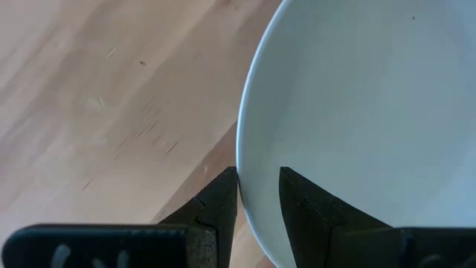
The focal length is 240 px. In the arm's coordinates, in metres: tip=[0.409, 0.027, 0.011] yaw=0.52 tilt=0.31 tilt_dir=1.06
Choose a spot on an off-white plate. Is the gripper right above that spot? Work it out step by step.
Off-white plate: pixel (358, 112)
Spot straight below the gripper: (258, 174)
Gap right in the picture: about 0.059 m
Gap up in the picture: about 0.027 m
Picture right, in the arm's axes = (cos(yaw), sin(yaw)) = (cos(0.52), sin(0.52)) = (0.868, 0.497)
Picture up, in the arm's axes = (-sin(yaw), cos(yaw)) = (-0.497, 0.868)
Move = gap right * picture right + gap up * picture up = 0.059 * (0.868, 0.497) + 0.027 * (-0.497, 0.868) = (0.038, 0.053) m
Target = tip + move = (0.409, 0.027) + (0.038, 0.053) = (0.447, 0.080) m
Length of the move = sqrt(0.038^2 + 0.053^2) = 0.065 m
Lined up (within 0.02 m)? 0.065 >= 0.02, so no
